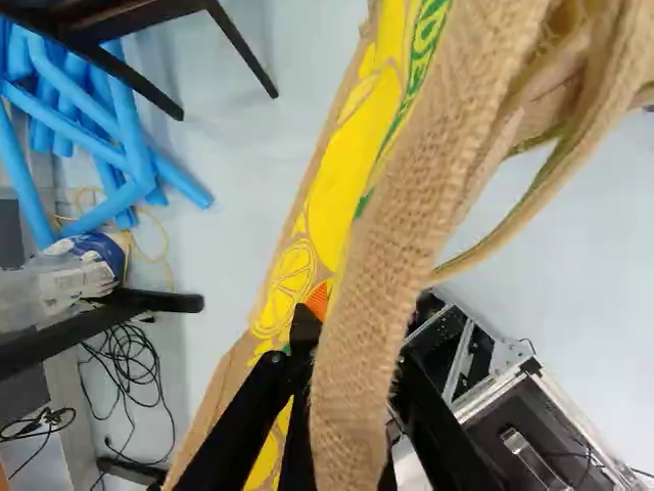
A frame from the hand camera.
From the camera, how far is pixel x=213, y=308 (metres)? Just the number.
0.969
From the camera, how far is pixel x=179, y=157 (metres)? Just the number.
0.891
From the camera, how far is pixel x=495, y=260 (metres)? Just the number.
0.842
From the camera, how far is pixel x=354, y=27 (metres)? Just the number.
0.780
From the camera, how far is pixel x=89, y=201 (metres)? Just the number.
0.921
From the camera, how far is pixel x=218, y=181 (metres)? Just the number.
0.893
